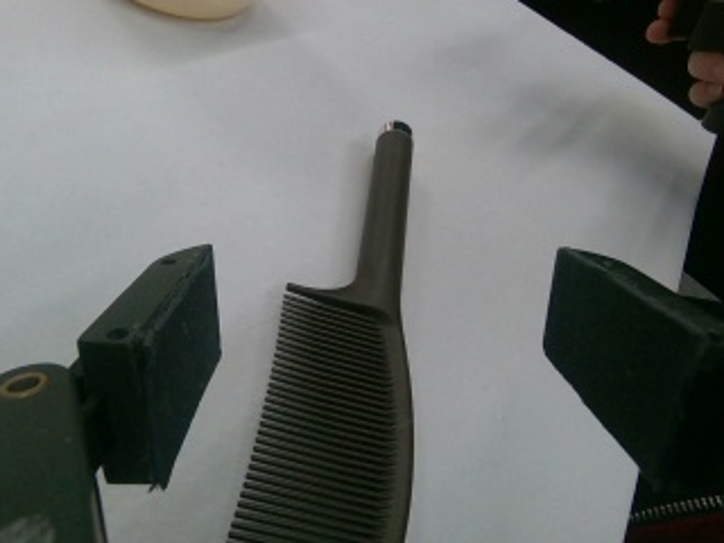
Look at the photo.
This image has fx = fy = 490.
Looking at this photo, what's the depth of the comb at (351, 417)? 16.4 cm
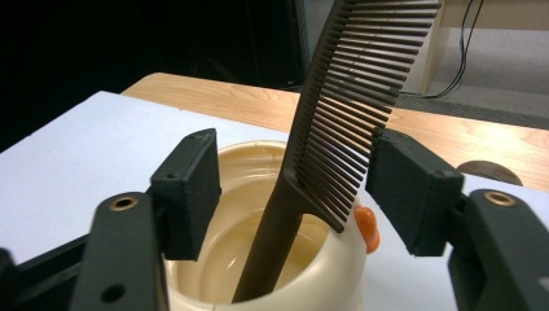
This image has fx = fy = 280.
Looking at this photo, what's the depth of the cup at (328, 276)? 10.0 cm
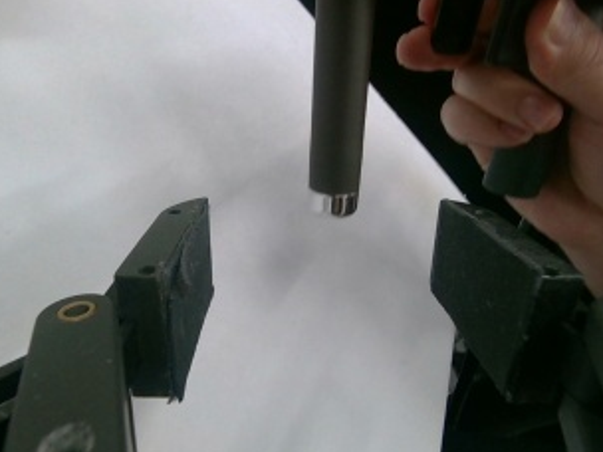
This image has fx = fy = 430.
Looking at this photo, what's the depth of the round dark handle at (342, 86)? 14.6 cm
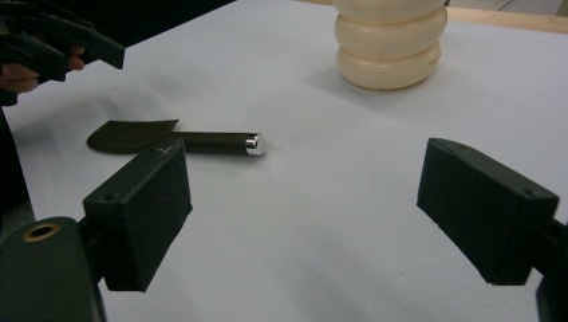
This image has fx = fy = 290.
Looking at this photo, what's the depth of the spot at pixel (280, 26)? 47.5 cm
